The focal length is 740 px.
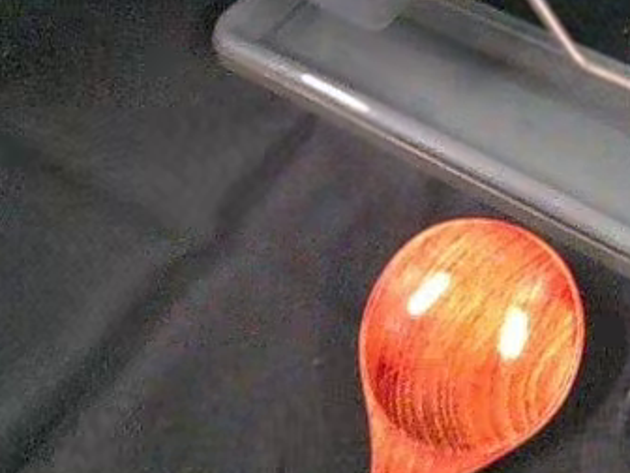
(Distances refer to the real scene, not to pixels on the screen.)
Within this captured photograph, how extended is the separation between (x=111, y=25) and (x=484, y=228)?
17.6 cm

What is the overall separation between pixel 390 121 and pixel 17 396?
0.482 ft

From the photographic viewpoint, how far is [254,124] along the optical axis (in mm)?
269

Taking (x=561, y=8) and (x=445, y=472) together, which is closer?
(x=445, y=472)

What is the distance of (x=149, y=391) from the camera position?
0.235 m

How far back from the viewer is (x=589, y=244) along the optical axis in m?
0.227

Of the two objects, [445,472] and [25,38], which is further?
[25,38]

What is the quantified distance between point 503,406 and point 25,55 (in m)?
0.223

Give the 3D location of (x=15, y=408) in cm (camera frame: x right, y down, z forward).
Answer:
(-9.1, 5.3, 23.9)

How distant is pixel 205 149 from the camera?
267 millimetres

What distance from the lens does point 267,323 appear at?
0.238 m

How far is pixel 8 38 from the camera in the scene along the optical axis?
0.300 metres

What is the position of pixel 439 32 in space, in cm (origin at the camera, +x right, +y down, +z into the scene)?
(4.6, -7.5, 26.5)

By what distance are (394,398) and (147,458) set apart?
0.077m

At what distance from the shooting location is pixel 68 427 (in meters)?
0.234

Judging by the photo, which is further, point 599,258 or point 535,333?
point 599,258

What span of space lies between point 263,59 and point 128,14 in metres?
0.073

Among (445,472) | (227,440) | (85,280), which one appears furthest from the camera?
(85,280)

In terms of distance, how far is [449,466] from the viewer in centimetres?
19.3

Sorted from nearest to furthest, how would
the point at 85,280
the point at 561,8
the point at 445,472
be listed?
the point at 445,472 < the point at 85,280 < the point at 561,8

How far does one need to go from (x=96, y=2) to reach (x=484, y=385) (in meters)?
0.217

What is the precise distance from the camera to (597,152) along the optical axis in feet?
0.776

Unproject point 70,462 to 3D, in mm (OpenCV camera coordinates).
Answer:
(-72, 67, 229)
